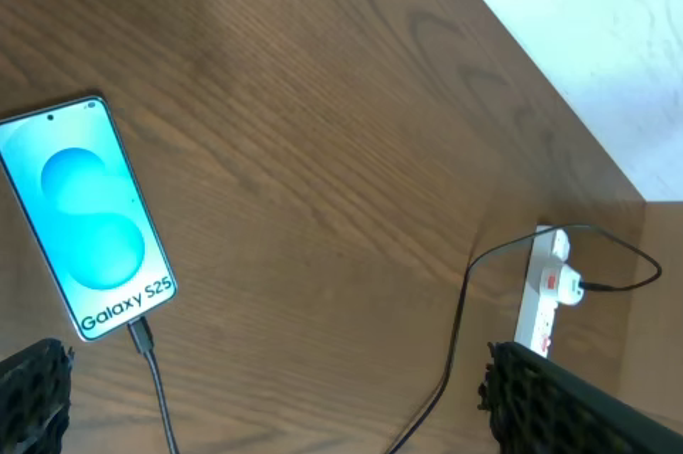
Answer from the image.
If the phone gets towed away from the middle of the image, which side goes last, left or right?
Right.
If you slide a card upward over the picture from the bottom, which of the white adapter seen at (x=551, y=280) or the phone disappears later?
The phone.
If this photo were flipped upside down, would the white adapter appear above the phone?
Yes.
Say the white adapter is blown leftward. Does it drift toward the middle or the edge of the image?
The middle.
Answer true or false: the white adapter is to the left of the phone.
False.
